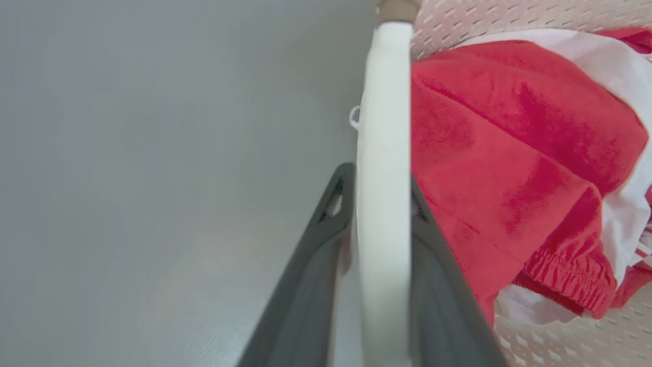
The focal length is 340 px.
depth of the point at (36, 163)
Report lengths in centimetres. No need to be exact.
about 20 cm
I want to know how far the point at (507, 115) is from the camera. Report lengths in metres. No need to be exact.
about 0.15 m
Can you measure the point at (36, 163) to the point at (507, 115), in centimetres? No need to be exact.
about 25 cm
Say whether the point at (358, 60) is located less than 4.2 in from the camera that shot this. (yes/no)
no
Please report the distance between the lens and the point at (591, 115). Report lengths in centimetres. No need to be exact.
about 14 cm
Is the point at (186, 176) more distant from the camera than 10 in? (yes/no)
no
